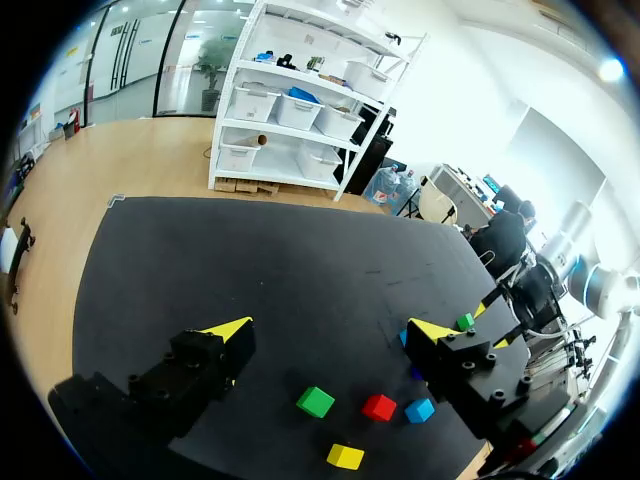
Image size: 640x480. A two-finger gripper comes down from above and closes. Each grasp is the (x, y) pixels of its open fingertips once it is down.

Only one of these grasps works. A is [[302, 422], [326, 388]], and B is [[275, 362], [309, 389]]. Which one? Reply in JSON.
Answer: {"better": "A", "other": "finger_hits_object"}

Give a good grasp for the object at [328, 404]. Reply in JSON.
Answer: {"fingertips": [[293, 390], [328, 413]]}

